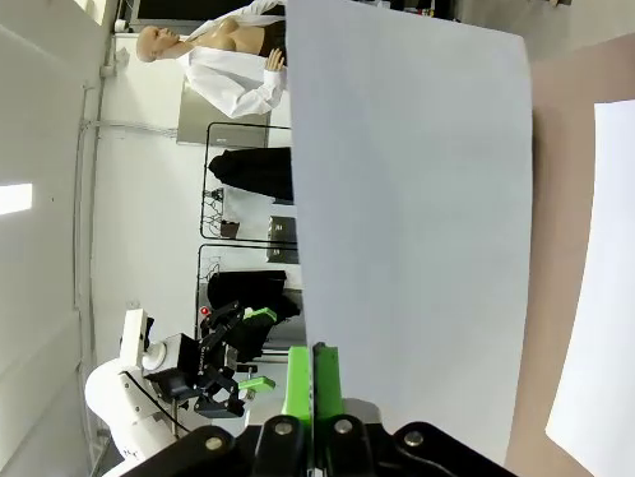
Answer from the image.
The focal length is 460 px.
### Taking the spot at pixel (598, 128) as the reference, how far behind it is the spot at pixel (109, 250) in depth, in m? Format: JSON
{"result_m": 3.75}

### How distant is the spot at pixel (109, 250) from the spot at pixel (602, 277), in m? Format: JSON
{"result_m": 4.37}

### Is the spot at pixel (602, 277) in excess of 0.7 m from the lens? Format: JSON
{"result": false}

### Need the farther of the spot at pixel (138, 120) and the spot at pixel (68, 137) from the camera. Format: JSON
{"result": "spot at pixel (138, 120)"}

### How far does the camera sit from the spot at pixel (126, 70), in m? Format: JSON
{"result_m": 3.89}

### Camera distance of the spot at pixel (128, 133), in m? Format: JSON
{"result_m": 3.97}

